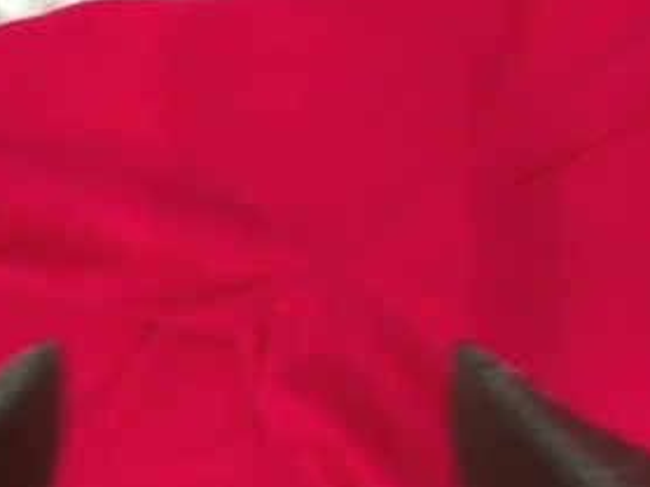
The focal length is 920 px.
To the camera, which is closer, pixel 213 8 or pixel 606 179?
pixel 606 179

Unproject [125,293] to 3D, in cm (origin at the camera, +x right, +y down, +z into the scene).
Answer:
(-6.9, 1.7, 31.1)

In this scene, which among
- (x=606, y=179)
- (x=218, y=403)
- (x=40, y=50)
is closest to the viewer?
(x=606, y=179)

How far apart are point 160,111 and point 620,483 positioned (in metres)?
0.25

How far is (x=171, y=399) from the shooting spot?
1.007 feet

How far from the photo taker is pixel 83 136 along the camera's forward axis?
1.046 feet

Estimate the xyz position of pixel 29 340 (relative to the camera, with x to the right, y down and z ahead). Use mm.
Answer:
(-106, 35, 320)

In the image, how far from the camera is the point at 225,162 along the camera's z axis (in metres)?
0.31

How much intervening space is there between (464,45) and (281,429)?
0.14 metres

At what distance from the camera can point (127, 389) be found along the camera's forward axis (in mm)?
310

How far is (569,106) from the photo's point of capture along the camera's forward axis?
10.86 inches

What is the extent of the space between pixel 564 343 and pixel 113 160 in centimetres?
16.1

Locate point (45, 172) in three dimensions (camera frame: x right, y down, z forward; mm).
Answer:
(-99, -25, 318)

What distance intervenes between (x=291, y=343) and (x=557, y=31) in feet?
0.42

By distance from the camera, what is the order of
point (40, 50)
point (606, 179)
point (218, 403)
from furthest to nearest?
1. point (40, 50)
2. point (218, 403)
3. point (606, 179)

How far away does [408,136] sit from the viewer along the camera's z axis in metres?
0.30

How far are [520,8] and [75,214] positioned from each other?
163mm

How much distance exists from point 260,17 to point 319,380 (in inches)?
4.87

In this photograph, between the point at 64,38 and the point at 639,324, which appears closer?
the point at 639,324

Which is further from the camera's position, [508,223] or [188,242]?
[188,242]

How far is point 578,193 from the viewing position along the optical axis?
27.8 centimetres

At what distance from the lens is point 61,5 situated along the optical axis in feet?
1.09

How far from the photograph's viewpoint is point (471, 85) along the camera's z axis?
293mm
